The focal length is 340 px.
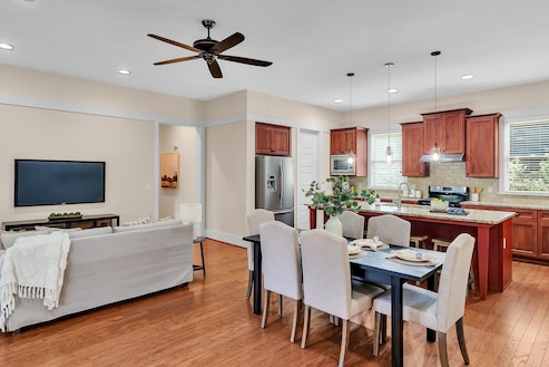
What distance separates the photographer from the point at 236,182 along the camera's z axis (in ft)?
20.8

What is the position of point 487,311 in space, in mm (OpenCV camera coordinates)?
(2137, 1282, 3434)

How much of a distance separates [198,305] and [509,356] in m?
2.77

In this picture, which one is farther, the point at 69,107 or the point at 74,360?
the point at 69,107

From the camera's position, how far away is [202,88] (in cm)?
601

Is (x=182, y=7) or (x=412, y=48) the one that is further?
(x=412, y=48)

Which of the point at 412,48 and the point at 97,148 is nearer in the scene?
the point at 412,48

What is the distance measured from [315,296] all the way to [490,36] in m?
3.38

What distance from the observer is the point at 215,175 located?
6790mm

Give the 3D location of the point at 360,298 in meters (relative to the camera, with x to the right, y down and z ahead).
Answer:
(0.64, 0.86, 2.57)

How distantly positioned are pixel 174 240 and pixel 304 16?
278 centimetres

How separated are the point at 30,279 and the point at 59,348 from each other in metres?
0.63

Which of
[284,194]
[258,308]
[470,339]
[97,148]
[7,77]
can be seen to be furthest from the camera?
[284,194]

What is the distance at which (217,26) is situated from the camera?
346 centimetres

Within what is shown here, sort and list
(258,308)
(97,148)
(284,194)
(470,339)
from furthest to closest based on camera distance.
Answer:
(284,194), (97,148), (258,308), (470,339)

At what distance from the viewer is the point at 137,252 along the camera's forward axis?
3.60 meters

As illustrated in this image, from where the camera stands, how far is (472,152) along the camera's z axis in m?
5.93

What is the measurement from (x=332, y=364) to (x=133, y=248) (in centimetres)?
226

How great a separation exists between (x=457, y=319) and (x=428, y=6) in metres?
2.64

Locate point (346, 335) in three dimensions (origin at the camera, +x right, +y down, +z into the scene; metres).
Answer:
(0.53, 1.10, 2.50)

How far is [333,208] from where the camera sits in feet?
10.0

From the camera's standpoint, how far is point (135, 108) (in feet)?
19.9

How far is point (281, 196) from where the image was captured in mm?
6595
